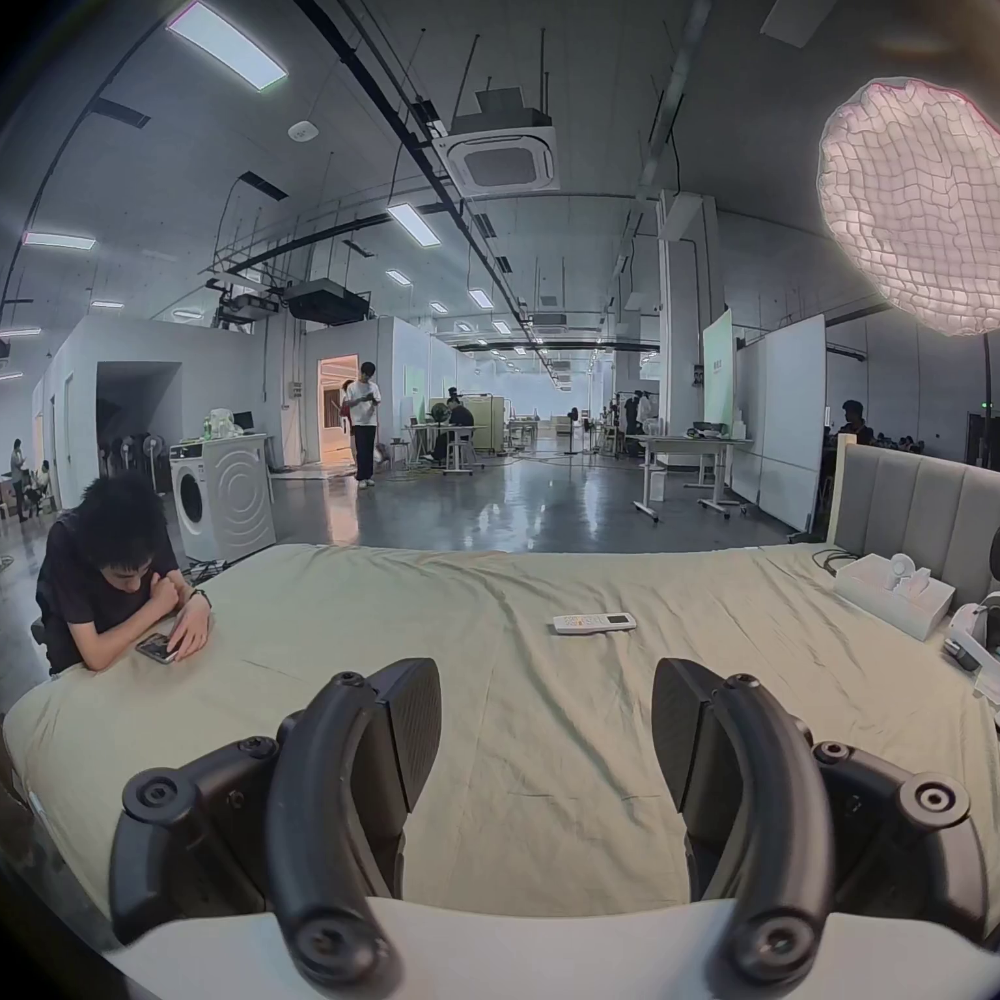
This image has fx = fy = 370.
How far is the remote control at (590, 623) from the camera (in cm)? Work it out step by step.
Real size ≈ 15.6 cm
Edge pixels: (554, 626), (635, 621)
Size in pixels = √((635 - 554)² + (626 - 621)²) = 81 px
Depth = focal length × real size / size in pixels = 370 × 15.6 / 81 = 71.3 cm
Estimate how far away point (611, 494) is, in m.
4.218
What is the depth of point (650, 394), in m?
6.683
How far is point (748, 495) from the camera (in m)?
3.764
